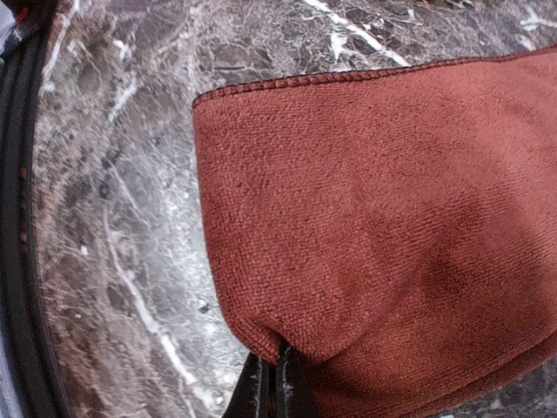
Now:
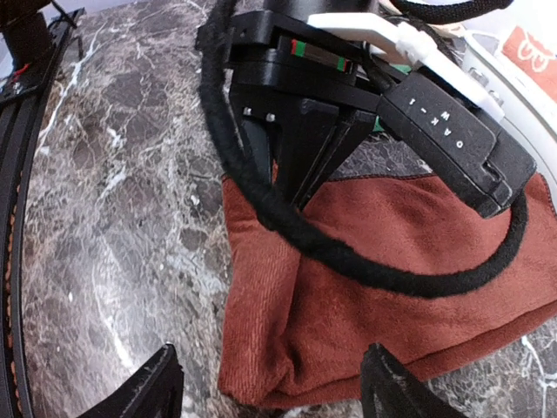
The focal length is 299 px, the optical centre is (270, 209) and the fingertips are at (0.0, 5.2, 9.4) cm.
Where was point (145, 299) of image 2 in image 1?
[168, 241]
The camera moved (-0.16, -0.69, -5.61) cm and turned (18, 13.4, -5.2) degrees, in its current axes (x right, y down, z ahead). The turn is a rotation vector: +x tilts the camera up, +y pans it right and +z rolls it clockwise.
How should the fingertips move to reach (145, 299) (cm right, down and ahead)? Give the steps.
Same point in image 1: (168, 241)
Lens distortion: too large to triangulate
Depth by eye: about 15.7 cm
Right of the camera: about -7.2 cm
Down from the camera: about 5.2 cm
Offset = (right, down, depth) - fingertips = (-7.2, 5.2, 15.7) - (0.0, 5.2, 9.4) = (-7.2, 0.0, 6.3) cm
Between the fingers? no
